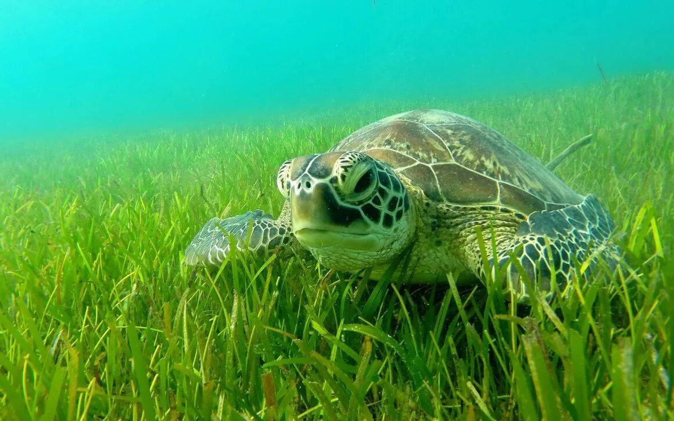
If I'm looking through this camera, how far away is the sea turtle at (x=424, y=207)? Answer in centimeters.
Roughly 73.5 cm.
